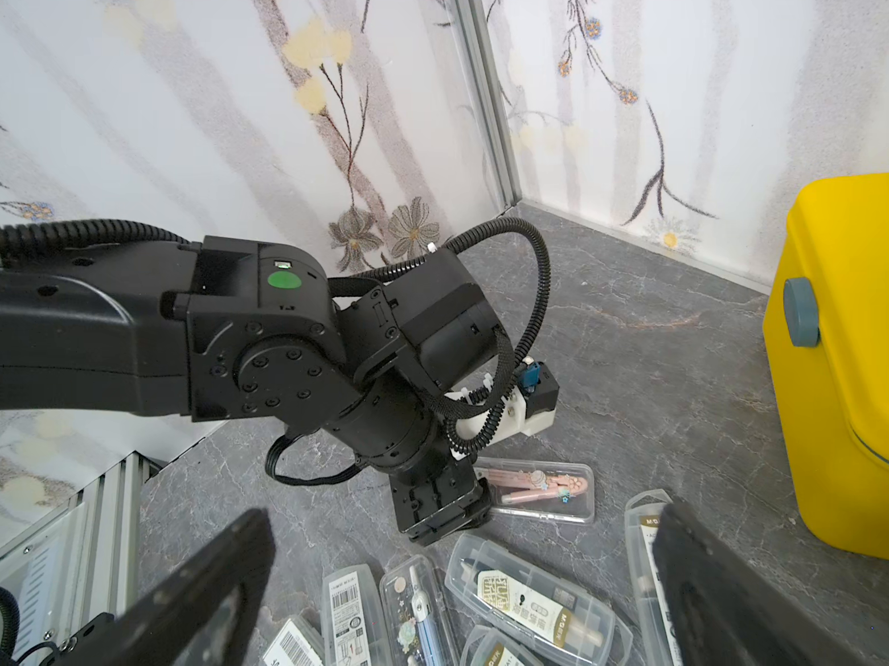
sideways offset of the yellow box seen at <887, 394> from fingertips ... Right: 21.4 cm
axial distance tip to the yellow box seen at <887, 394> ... 9.4 cm
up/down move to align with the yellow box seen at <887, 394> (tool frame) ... Down: 3.2 cm
